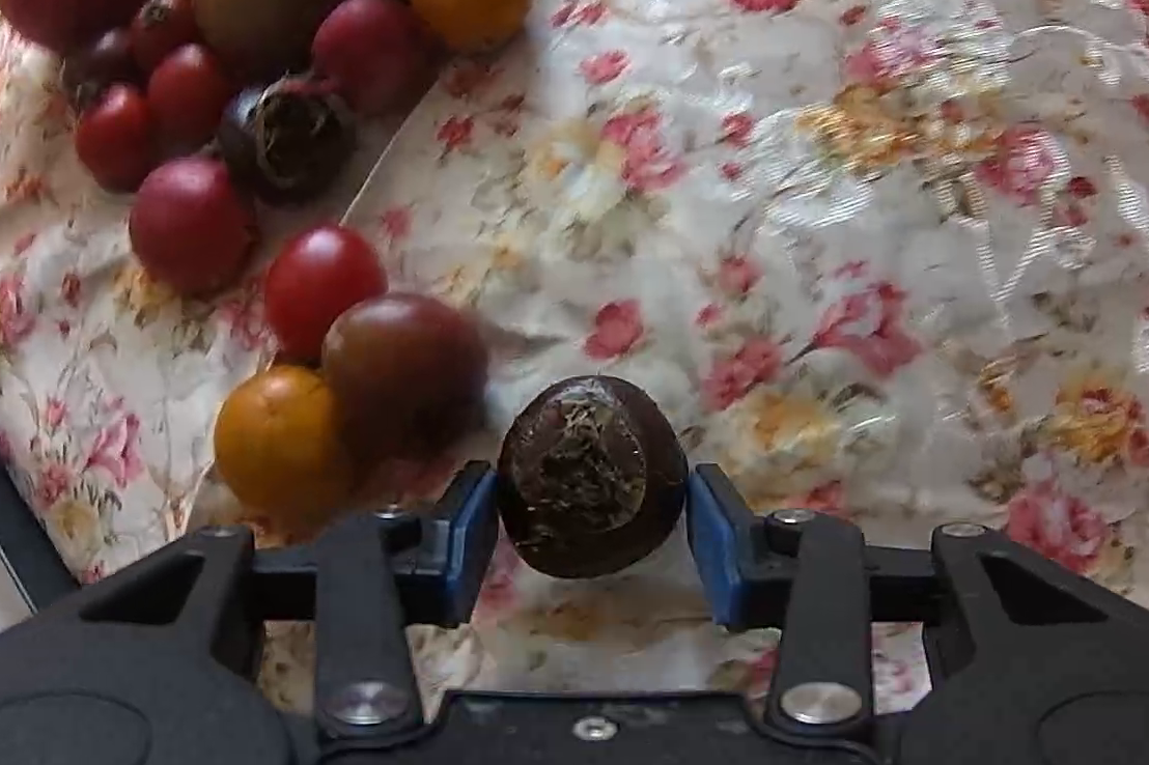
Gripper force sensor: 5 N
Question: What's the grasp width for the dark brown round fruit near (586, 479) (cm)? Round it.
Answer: 3 cm

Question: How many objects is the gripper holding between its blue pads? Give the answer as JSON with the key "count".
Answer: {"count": 1}

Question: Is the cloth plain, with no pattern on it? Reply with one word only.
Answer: No

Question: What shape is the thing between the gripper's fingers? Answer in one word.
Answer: Round

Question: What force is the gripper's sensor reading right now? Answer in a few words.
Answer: 5 N

